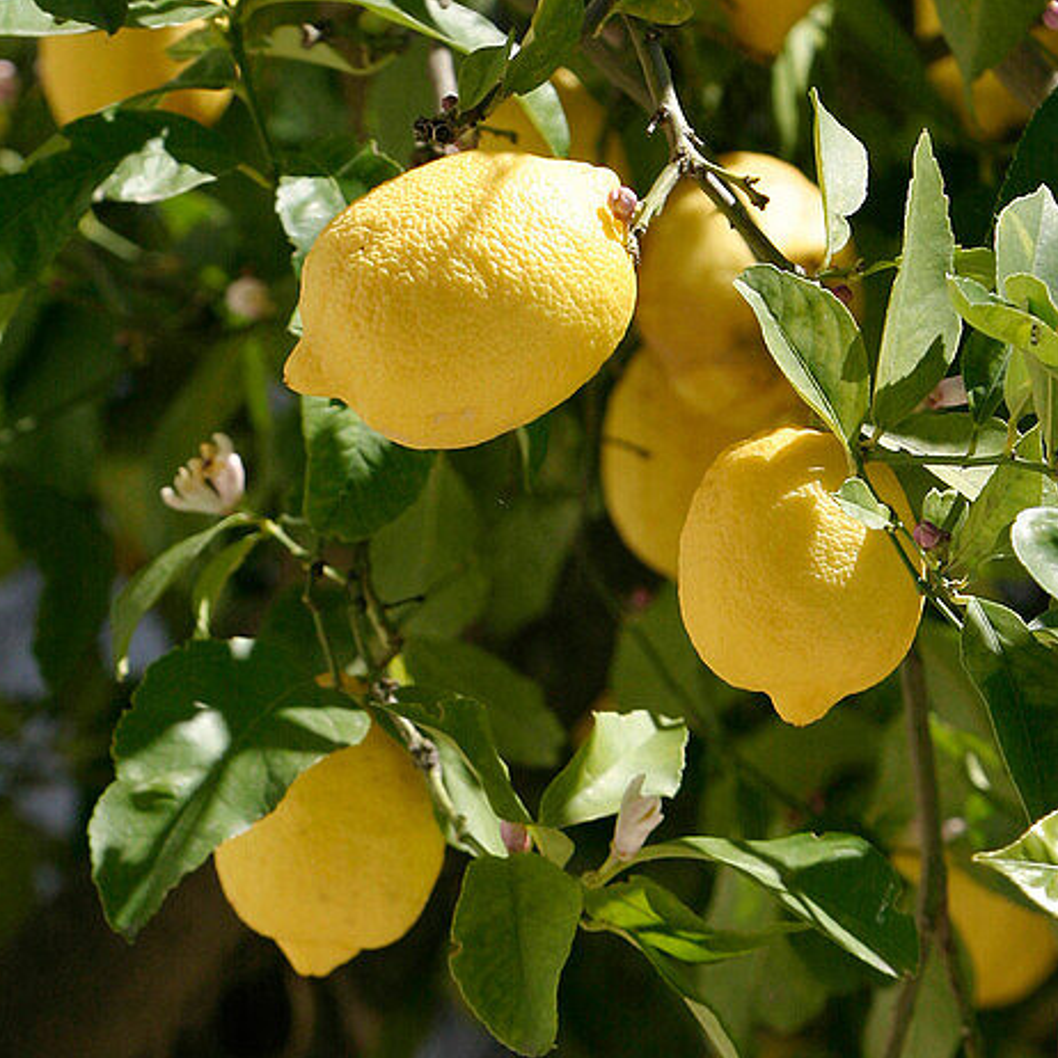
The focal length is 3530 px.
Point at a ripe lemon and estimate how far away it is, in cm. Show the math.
Pixel: (466, 296)
Opposite edges: (287, 379), (624, 223)
Span in the image = √((624 - 287)² + (379 - 223)²) = 371 px
Actual span ≈ 8.5 cm
Distance = focal length · actual span / span in the image = 3530 · 8.5 / 371 = 80.9 cm
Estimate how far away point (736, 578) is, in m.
0.811
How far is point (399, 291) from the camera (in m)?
0.795
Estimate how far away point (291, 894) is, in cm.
91.1
